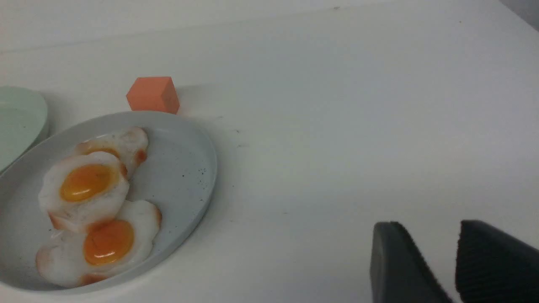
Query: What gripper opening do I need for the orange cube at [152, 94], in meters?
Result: I'd put it at 0.034 m.
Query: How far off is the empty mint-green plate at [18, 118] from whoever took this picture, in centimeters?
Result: The empty mint-green plate at [18, 118] sits about 41.1 cm away.
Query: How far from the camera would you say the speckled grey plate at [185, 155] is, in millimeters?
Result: It's 347 mm away.
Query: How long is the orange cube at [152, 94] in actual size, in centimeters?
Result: I'd say 4.9 cm.
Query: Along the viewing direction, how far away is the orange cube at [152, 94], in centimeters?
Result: The camera is 36.6 cm from the orange cube at [152, 94].
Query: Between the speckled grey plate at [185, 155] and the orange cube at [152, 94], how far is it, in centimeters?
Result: roughly 7.1 cm
